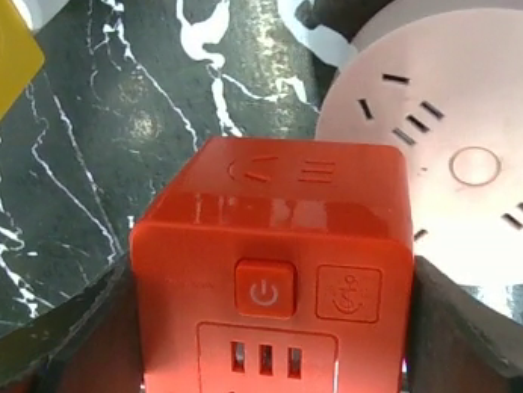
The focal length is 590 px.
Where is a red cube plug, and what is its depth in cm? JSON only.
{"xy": [272, 272], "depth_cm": 11.7}
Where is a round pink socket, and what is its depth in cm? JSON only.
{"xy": [505, 151], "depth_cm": 17.4}
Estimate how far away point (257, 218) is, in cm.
12.2
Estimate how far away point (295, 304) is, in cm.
12.1
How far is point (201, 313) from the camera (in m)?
0.12
